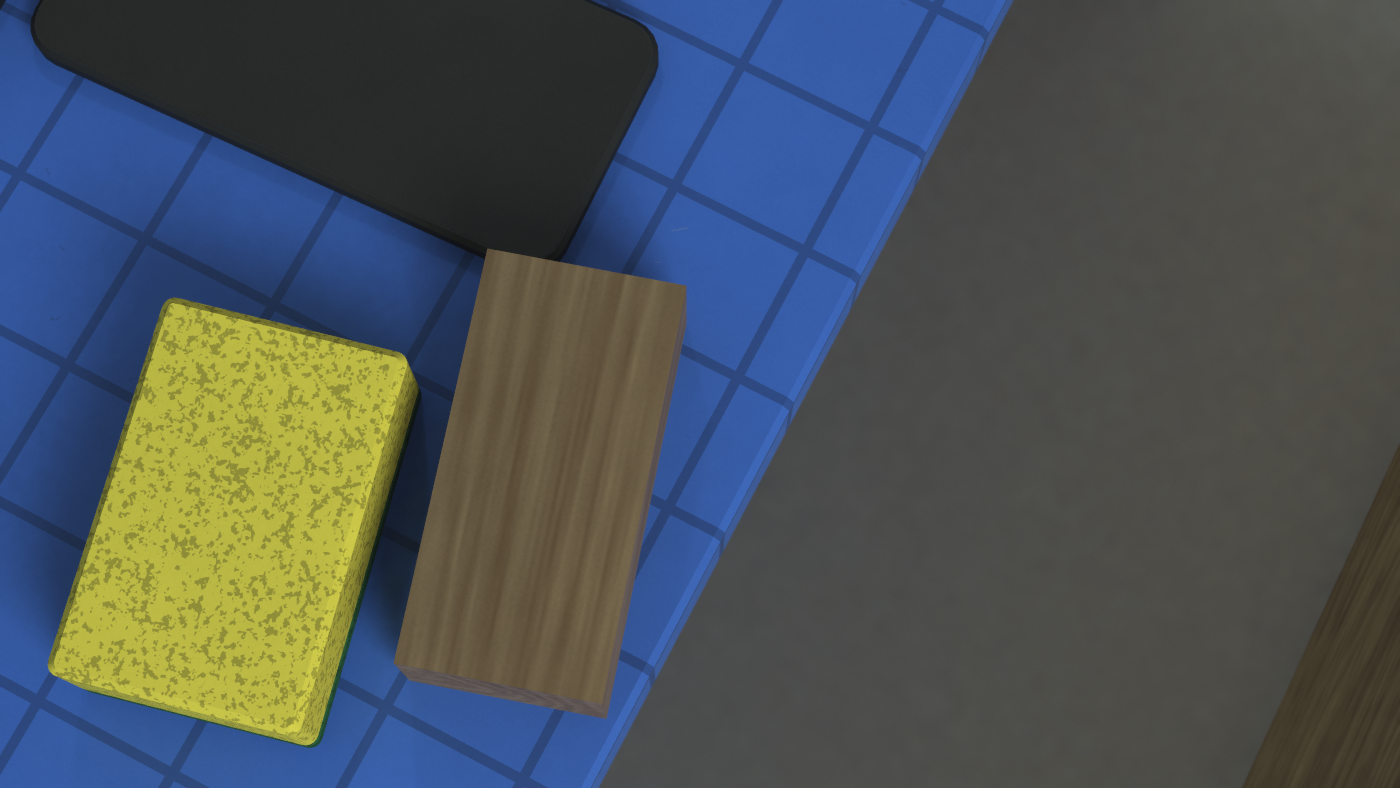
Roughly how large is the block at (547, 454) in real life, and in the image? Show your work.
Real size ≈ 10.8 cm
Opposite edges: (498, 697), (585, 267)
Apparent size = √((585 - 498)² + (697 - 267)²) = 439 px
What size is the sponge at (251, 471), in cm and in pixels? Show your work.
Real size ≈ 9.8 cm
Opposite edges: (181, 714), (293, 326)
Apparent size = √((293 - 181)² + (714 - 326)²) = 404 px
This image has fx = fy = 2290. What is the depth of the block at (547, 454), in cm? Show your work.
Distance = focal length × real size / apparent size = 2290 × 10.8 / 439 = 56.3 cm
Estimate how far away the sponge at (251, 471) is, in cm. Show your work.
Distance = focal length × real size / apparent size = 2290 × 9.8 / 404 = 55.5 cm
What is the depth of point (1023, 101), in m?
1.590
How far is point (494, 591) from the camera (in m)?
0.551
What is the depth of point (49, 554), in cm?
58.7
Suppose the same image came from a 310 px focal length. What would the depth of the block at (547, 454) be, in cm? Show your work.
Distance = focal length × real size / apparent size = 310 × 10.8 / 439 = 7.6 cm
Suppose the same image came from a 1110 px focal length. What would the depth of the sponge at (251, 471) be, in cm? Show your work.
Distance = focal length × real size / apparent size = 1110 × 9.8 / 404 = 26.9 cm
